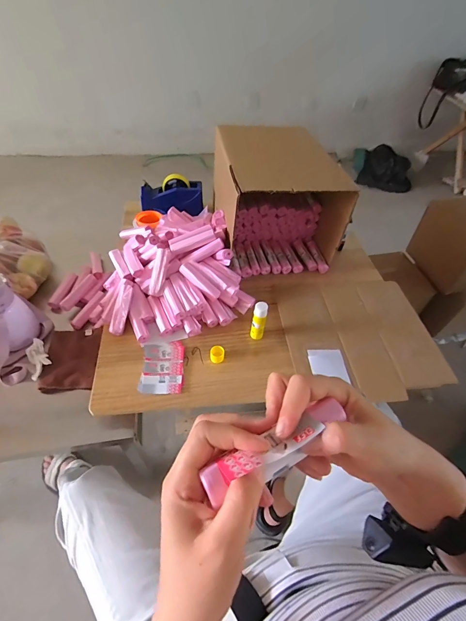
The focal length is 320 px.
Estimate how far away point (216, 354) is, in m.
0.700
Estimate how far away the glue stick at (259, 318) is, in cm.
73.0
